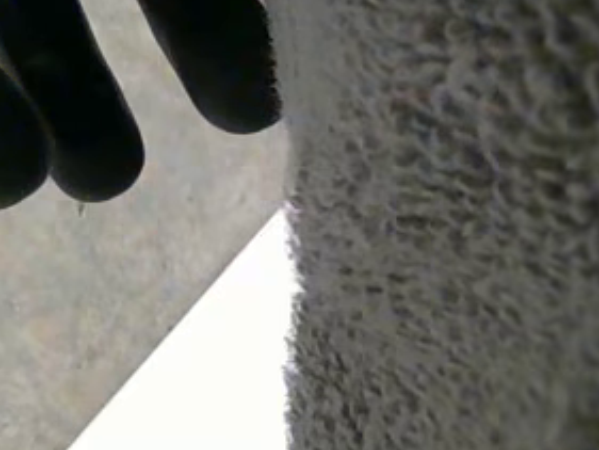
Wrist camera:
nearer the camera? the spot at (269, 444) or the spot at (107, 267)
spot at (269, 444)
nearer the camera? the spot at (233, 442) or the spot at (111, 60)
spot at (233, 442)
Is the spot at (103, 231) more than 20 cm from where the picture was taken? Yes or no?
Yes.
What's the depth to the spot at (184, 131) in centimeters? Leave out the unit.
55.4
